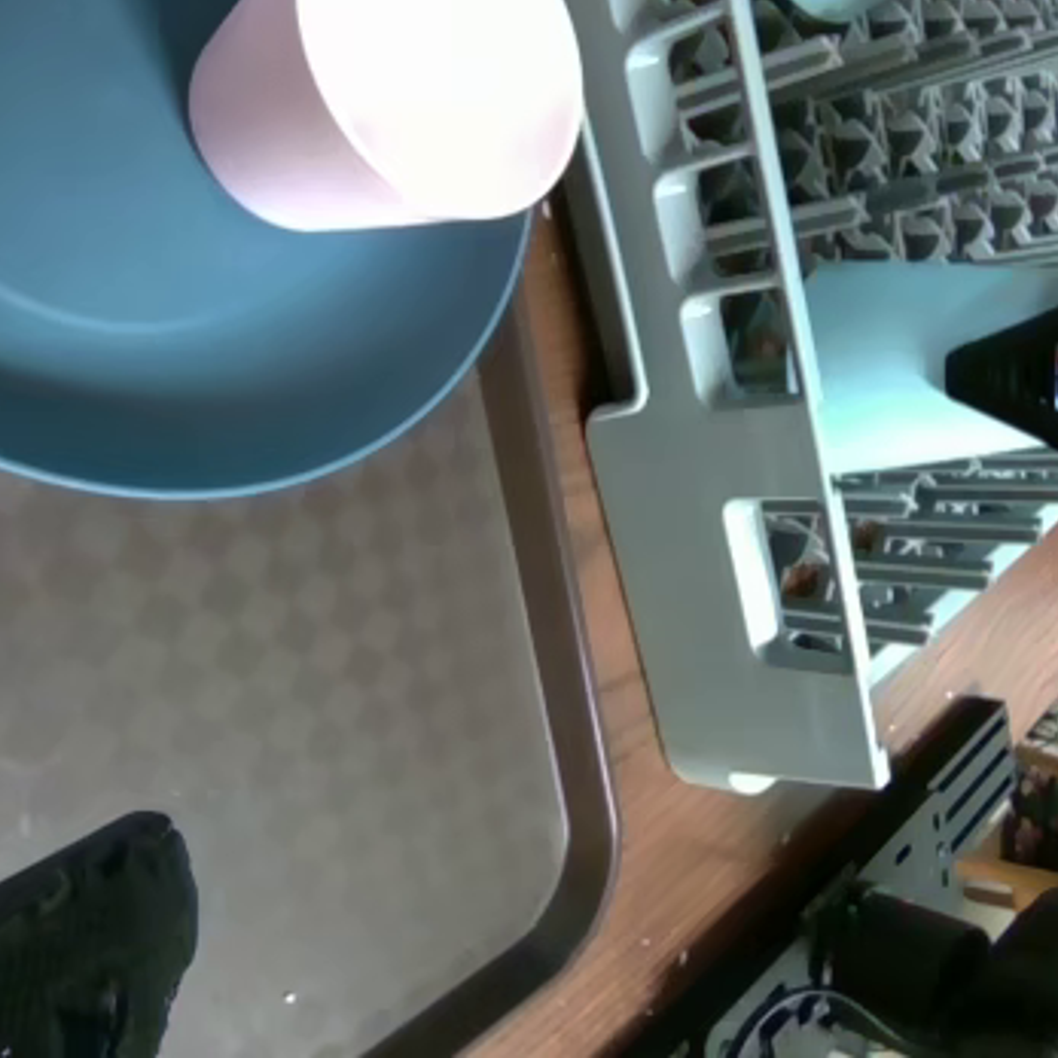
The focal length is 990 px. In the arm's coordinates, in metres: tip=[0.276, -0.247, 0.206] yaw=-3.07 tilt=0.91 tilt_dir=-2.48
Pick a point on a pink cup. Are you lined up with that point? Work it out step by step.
Pink cup: pixel (385, 102)
Where the gripper would land if it went straight down: (14, 639)
Offset right in the image ≈ 0.046 m
Offset up in the image ≈ 0.120 m
Image right, in the arm's axes = (cos(yaw), sin(yaw)) = (cos(-3.07), sin(-3.07)) = (-0.997, -0.072)
Image up, in the arm's axes = (-sin(yaw), cos(yaw)) = (0.072, -0.997)
Move = offset right × image right + offset up × image up = 0.046 × (-0.997, -0.072) + 0.120 × (0.072, -0.997) = (-0.037, -0.123) m
Target = tip + move = (0.276, -0.247) + (-0.037, -0.123) = (0.239, -0.370) m
Distance to move = √((-0.037)² + (-0.123)²) = 0.128 m
Lined up (within 0.02 m)? 0.128 ≥ 0.02, so no
